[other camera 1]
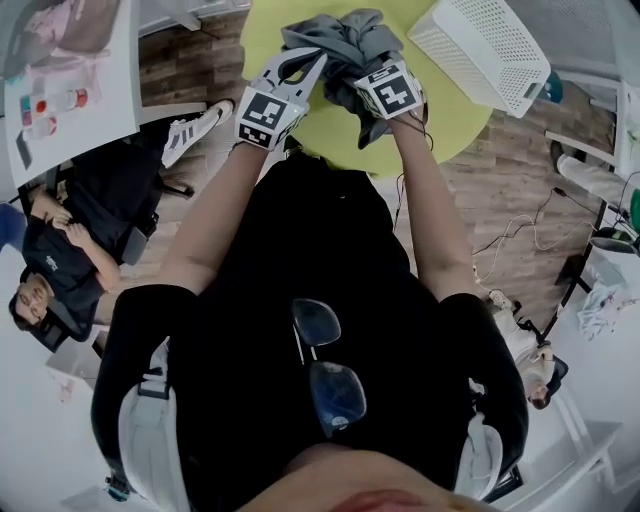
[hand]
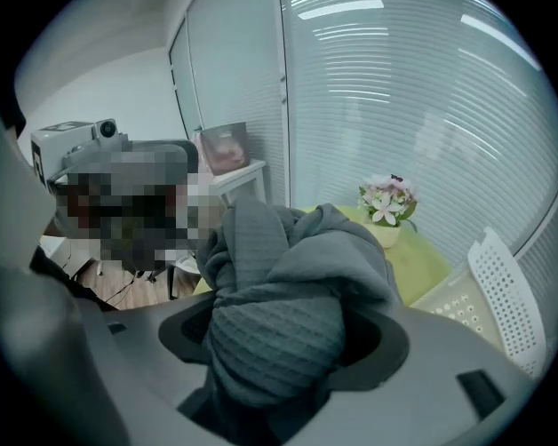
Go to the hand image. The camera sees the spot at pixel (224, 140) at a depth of 23 inches.
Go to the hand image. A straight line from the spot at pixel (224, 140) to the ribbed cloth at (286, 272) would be 28 inches long.
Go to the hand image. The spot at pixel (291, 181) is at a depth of 29 inches.
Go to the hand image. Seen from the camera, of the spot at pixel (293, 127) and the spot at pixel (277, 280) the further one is the spot at pixel (293, 127).
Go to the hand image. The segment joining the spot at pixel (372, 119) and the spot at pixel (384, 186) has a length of 11 inches.
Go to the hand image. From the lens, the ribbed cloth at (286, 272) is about 3 inches away.
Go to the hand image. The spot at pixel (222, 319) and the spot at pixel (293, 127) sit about 27 inches from each other.
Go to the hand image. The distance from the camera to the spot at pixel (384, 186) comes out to 10 inches.
